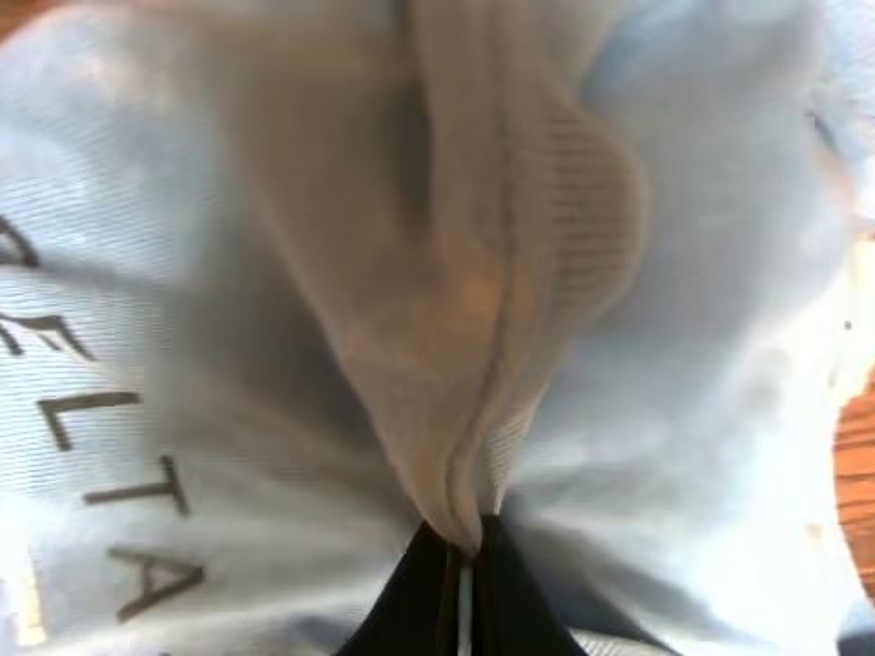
Relative to the gripper, the T-shirt at 248,274 is on the left.
Seen from the hand camera, aiming at the T-shirt at 248,274 calls for a shift up.
Depth-wise, along the approach, the T-shirt at 248,274 lies in front of the fingers by 0.5 cm.
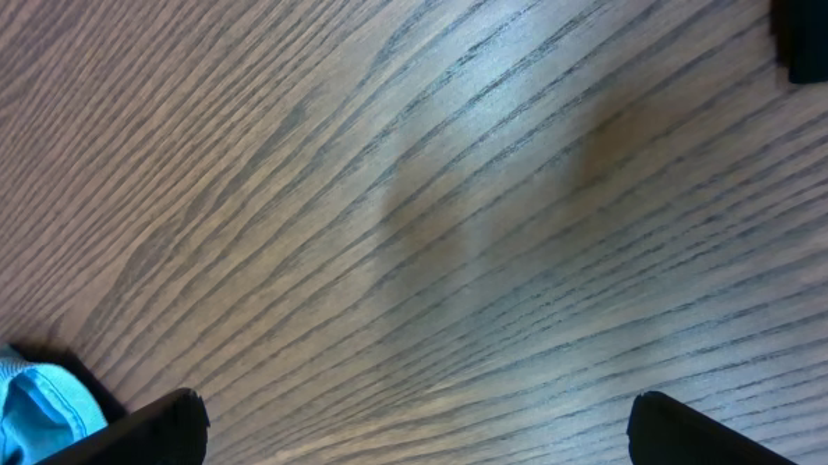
Relative to the gripper, the T-shirt at 24,416 is on the left.
Seen from the hand camera, aiming at the T-shirt at 24,416 calls for a shift down.
Depth-wise, along the approach, the T-shirt at 24,416 lies in front of the fingers by 10.8 cm.
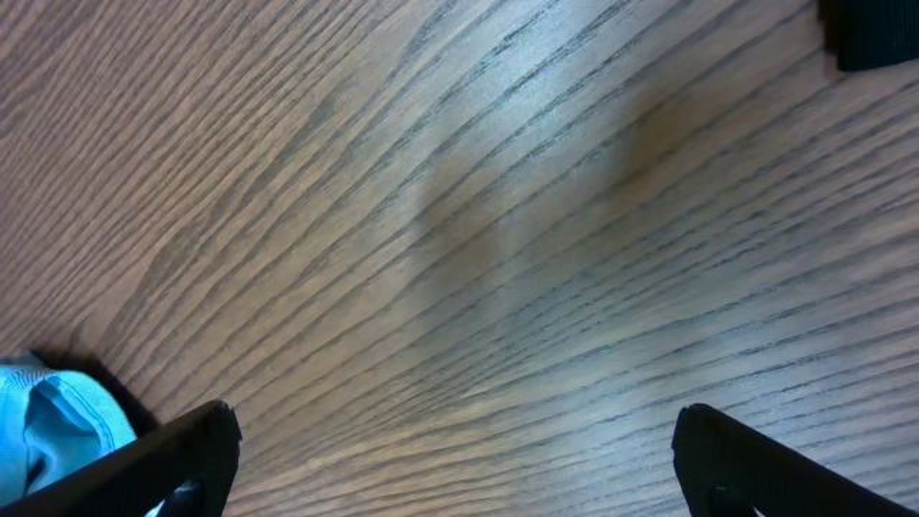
Relative to the gripper, the blue shirt at 52,422 is on the left.
Depth-wise, along the approach, the blue shirt at 52,422 lies in front of the fingers by 10.9 cm.
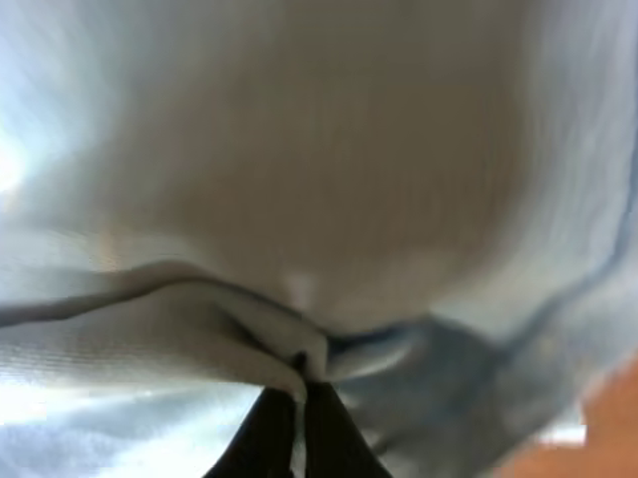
Depth-wise, along the approach, the T-shirt at 274,158 lies in front of the fingers by 2.0 cm.
